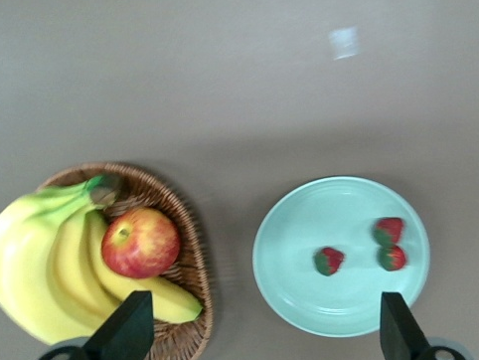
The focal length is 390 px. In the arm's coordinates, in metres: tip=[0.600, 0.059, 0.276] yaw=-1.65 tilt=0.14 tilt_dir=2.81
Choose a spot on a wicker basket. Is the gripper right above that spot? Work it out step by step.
Wicker basket: at (180, 344)
Going straight down, the gripper lands at: (291, 153)
Gap right in the picture ≈ -0.140 m
Gap up in the picture ≈ -0.235 m
Picture right, in the arm's axes = (cos(yaw), sin(yaw)) = (cos(-1.65), sin(-1.65)) = (-0.079, -0.997)
Picture up, in the arm's axes = (-sin(yaw), cos(yaw)) = (0.997, -0.079)
Move = gap right × picture right + gap up × picture up = -0.140 × (-0.079, -0.997) + (-0.235) × (0.997, -0.079) = (-0.223, 0.158) m
Target = tip + move = (0.600, 0.059) + (-0.223, 0.158) = (0.377, 0.217) m
Distance to move = √((-0.223)² + 0.158²) = 0.273 m
Lined up (within 0.02 m)? 0.273 ≥ 0.02, so no
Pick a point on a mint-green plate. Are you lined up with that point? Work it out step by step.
Mint-green plate: at (334, 212)
Going straight down, the gripper lands at: (291, 153)
Gap right in the picture ≈ 0.049 m
Gap up in the picture ≈ -0.069 m
Picture right, in the arm's axes = (cos(yaw), sin(yaw)) = (cos(-1.65), sin(-1.65)) = (-0.079, -0.997)
Picture up, in the arm's axes = (-sin(yaw), cos(yaw)) = (0.997, -0.079)
Move = gap right × picture right + gap up × picture up = 0.049 × (-0.079, -0.997) + (-0.069) × (0.997, -0.079) = (-0.073, -0.043) m
Target = tip + move = (0.600, 0.059) + (-0.073, -0.043) = (0.527, 0.016) m
Distance to move = √((-0.073)² + (-0.043)²) = 0.085 m
Lined up (within 0.02 m)? 0.085 ≥ 0.02, so no
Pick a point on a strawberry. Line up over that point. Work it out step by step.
Strawberry: at (327, 259)
Going straight down, the gripper lands at: (291, 153)
Gap right in the picture ≈ 0.039 m
Gap up in the picture ≈ -0.113 m
Picture right, in the arm's axes = (cos(yaw), sin(yaw)) = (cos(-1.65), sin(-1.65)) = (-0.079, -0.997)
Picture up, in the arm's axes = (-sin(yaw), cos(yaw)) = (0.997, -0.079)
Move = gap right × picture right + gap up × picture up = 0.039 × (-0.079, -0.997) + (-0.113) × (0.997, -0.079) = (-0.116, -0.030) m
Target = tip + move = (0.600, 0.059) + (-0.116, -0.030) = (0.484, 0.029) m
Distance to move = √((-0.116)² + (-0.030)²) = 0.120 m
Lined up before the move (within 0.02 m)? 0.120 ≥ 0.02, so no
